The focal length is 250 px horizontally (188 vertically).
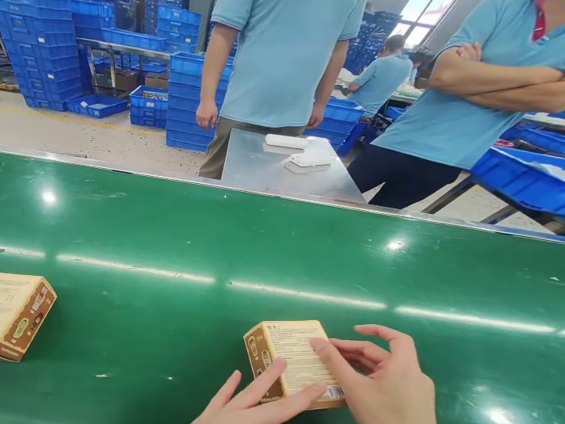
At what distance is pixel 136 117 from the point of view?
8.441ft

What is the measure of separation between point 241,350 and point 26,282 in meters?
0.279

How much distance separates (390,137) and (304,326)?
117.6cm

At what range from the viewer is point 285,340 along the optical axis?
265mm

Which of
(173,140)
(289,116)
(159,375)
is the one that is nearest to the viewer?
(159,375)

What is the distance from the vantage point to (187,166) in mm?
2115

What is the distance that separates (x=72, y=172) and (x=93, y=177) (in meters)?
0.054

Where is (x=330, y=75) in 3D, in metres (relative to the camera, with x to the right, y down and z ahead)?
(0.156, -0.707, 1.260)

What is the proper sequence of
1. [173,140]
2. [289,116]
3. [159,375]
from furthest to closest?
[173,140] → [289,116] → [159,375]

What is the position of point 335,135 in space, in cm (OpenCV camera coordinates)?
(38.1, -82.0, 254.4)

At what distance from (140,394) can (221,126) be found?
126.1 centimetres

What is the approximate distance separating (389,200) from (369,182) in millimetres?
149

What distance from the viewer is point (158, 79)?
2.958m

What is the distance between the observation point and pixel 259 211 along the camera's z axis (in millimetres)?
603

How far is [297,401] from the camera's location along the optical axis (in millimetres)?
203

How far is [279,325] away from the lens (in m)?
0.279

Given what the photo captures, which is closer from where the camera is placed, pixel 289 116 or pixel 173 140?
pixel 289 116

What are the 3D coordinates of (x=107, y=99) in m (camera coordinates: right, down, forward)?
(-1.936, -1.716, 2.691)

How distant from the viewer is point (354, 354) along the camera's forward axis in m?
0.282

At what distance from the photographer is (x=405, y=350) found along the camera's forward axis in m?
0.260

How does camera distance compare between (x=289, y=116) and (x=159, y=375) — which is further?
(x=289, y=116)

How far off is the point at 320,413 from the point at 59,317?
1.119ft
